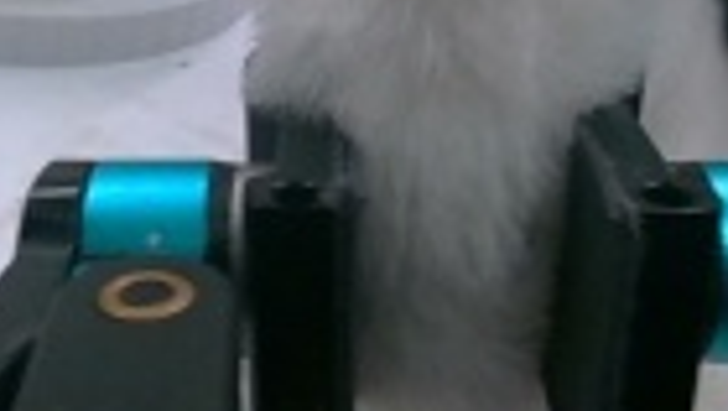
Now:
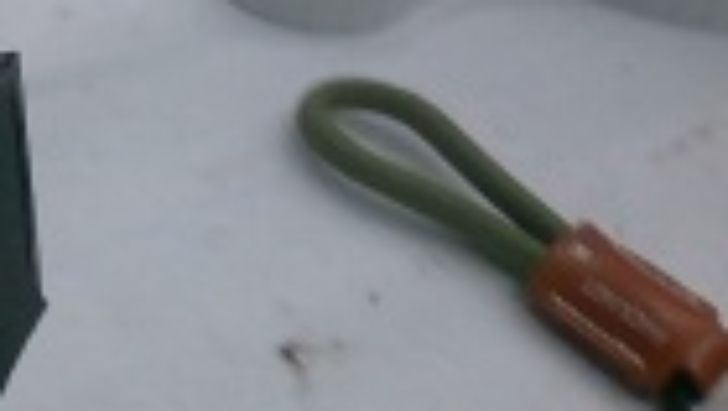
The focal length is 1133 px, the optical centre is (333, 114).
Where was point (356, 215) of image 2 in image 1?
out of view
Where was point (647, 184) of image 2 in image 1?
out of view
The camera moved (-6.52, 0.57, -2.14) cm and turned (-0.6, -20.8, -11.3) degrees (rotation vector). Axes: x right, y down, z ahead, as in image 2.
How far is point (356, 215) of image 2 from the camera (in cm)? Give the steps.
In image 1: out of view, so can't triangulate
Estimated depth ≈ 24.1 cm
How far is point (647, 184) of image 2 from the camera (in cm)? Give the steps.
In image 1: out of view, so can't triangulate
Estimated depth ≈ 26.8 cm
